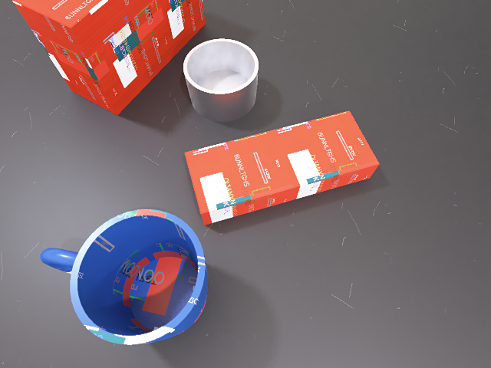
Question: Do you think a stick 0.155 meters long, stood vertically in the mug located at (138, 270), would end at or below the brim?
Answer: No

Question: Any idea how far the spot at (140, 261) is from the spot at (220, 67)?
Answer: 0.225 meters

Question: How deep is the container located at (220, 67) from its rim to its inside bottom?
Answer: 0.038 meters

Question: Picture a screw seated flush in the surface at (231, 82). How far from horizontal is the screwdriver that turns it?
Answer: 90 degrees

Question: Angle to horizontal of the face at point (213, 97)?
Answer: 90 degrees

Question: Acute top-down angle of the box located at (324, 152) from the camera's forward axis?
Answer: 73 degrees

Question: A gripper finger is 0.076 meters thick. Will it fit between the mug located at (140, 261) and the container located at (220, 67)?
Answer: Yes

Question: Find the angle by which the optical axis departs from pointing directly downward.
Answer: 27 degrees

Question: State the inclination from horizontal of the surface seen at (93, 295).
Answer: 86 degrees

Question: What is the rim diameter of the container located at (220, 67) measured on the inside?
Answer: 0.067 meters

